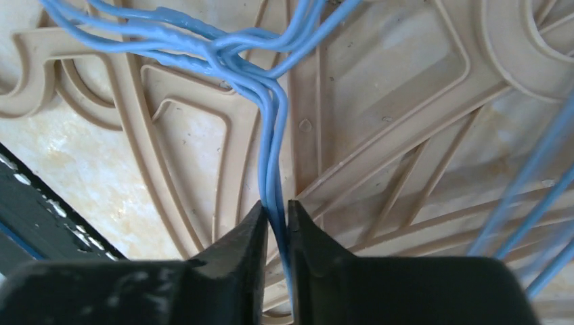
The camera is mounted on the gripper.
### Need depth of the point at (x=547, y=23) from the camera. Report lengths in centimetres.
11.7 centimeters

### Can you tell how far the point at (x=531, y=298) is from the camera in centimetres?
17.3 centimeters

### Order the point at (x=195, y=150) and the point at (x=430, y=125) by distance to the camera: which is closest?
The point at (x=430, y=125)

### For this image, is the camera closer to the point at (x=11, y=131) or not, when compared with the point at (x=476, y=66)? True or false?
False

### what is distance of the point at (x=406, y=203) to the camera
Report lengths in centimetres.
16.4 centimeters

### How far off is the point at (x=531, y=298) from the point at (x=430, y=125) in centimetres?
13.3 centimeters

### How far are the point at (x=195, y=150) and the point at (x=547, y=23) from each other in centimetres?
17.8 centimeters

